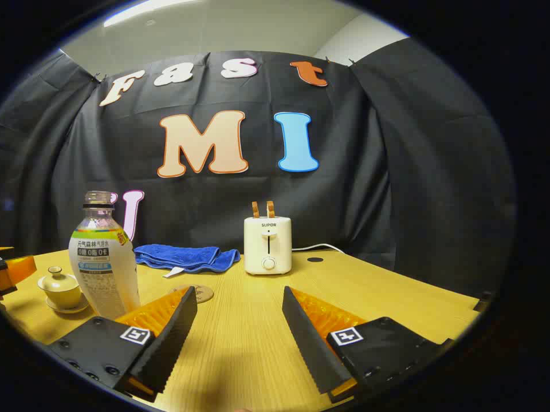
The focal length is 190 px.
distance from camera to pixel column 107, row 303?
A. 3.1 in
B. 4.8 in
A. 3.1 in
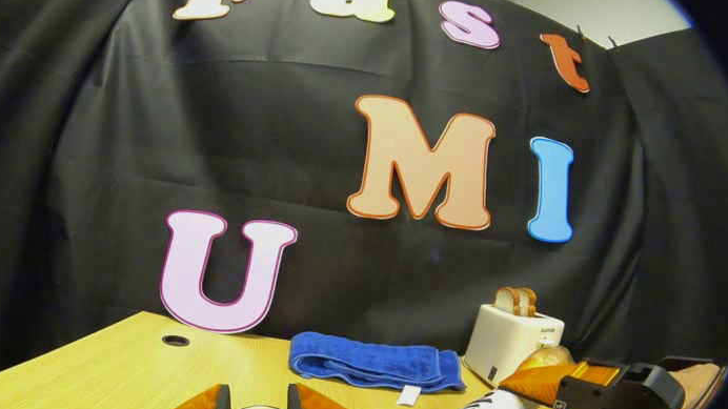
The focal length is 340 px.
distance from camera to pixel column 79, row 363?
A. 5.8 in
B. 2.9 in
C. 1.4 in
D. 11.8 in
D. 11.8 in
